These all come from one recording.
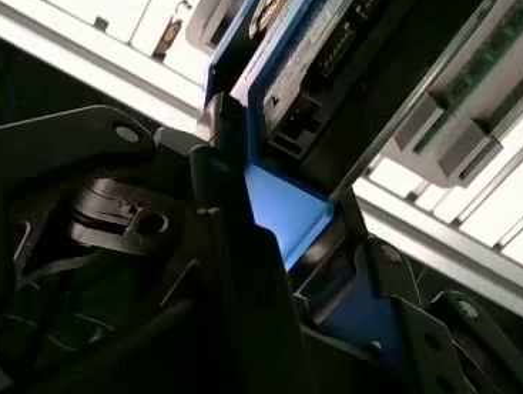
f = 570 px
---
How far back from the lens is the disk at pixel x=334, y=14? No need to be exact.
0.13 meters
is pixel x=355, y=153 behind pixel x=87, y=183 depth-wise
yes
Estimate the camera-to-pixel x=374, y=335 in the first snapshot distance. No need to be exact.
0.10 meters
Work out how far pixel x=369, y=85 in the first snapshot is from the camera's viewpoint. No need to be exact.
0.13 meters
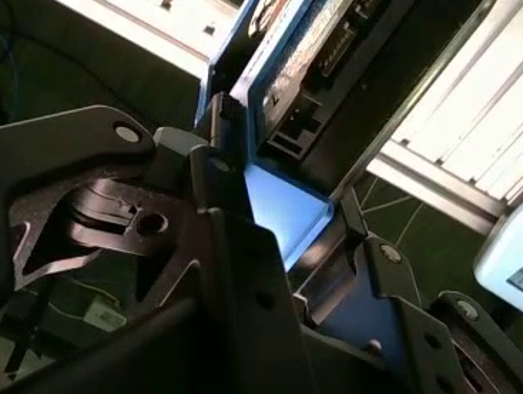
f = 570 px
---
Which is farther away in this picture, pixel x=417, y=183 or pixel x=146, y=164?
pixel x=417, y=183
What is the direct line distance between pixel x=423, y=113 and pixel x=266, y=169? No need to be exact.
0.40 meters
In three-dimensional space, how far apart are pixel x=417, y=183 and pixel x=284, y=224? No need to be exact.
0.42 meters
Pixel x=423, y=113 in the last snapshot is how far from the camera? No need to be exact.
0.50 meters
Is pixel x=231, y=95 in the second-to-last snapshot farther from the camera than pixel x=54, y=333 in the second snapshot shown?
no
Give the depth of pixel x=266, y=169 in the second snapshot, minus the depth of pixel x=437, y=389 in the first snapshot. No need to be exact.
0.04 meters
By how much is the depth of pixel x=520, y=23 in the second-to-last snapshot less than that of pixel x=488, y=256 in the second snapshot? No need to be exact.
0.23 meters
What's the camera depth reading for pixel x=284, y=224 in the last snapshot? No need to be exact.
0.14 meters
